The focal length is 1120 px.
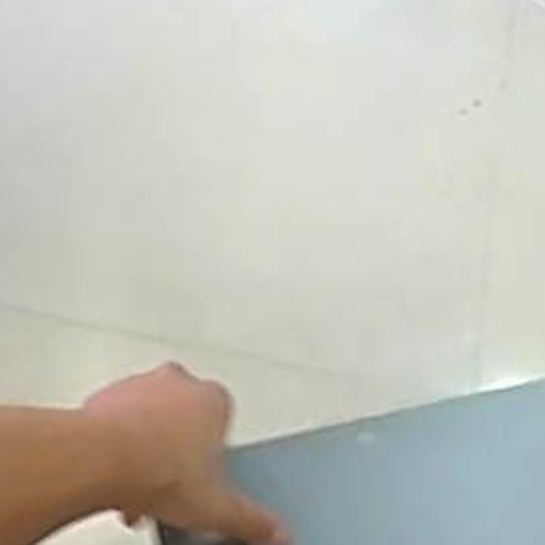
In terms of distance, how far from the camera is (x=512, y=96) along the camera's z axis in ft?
4.333

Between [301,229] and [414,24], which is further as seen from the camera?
[414,24]

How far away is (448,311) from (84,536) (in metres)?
0.418

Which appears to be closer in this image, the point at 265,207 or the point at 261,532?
the point at 261,532

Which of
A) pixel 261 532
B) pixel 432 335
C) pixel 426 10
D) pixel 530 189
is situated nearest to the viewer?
pixel 261 532

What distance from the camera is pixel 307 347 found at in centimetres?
113.1

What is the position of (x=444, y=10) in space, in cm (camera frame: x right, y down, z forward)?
(21.4, -32.6, 138.0)

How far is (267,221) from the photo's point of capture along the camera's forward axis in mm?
1193

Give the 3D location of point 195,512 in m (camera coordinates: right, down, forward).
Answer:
(-0.040, 0.123, 0.585)

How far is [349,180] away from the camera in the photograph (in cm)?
122.1

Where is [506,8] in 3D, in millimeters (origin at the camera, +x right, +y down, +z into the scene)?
(292, -329, 1387)

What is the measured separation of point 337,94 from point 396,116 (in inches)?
2.86

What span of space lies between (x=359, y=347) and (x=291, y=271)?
109mm

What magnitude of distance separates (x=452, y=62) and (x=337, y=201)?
0.262 meters

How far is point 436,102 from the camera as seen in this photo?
1.295 metres

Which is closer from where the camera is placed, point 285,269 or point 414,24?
point 285,269

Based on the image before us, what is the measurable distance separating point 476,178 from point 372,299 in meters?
0.204

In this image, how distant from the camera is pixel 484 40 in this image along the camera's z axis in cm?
135.8

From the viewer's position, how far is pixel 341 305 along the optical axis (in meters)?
1.148

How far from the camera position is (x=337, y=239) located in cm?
117.9

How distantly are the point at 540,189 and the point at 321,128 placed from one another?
0.250 meters

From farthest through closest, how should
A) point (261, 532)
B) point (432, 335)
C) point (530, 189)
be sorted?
point (530, 189) > point (432, 335) > point (261, 532)

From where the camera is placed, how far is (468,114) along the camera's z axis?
51.29 inches
